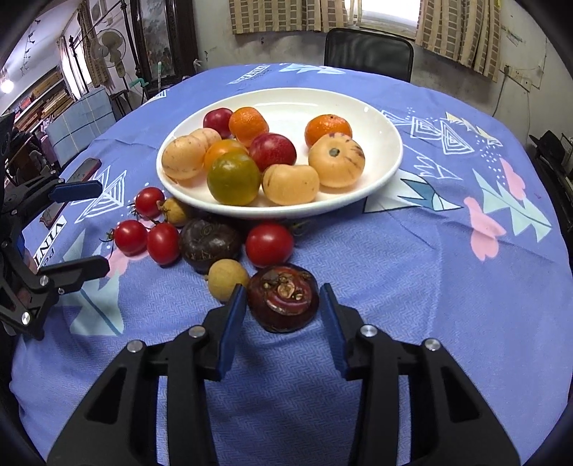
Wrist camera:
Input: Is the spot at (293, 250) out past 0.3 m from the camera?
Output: no
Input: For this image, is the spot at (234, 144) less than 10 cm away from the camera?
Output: no
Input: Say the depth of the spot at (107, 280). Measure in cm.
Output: 14.6 cm
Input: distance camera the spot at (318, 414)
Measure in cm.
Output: 9.0 cm
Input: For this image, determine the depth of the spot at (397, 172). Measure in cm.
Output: 19.7 cm
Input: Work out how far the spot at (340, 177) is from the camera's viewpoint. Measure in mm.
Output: 159 mm
